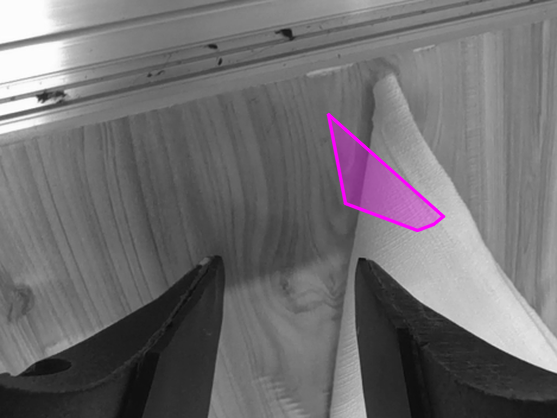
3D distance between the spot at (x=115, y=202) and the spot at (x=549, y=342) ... 17.6 cm.
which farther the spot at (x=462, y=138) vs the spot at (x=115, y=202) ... The spot at (x=462, y=138).
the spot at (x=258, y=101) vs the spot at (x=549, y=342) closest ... The spot at (x=258, y=101).
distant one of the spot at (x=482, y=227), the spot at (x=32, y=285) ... The spot at (x=482, y=227).
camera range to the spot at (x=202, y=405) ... 11.4 cm.
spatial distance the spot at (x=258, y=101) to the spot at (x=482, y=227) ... 9.5 cm.
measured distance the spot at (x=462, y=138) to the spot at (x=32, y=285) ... 13.7 cm.
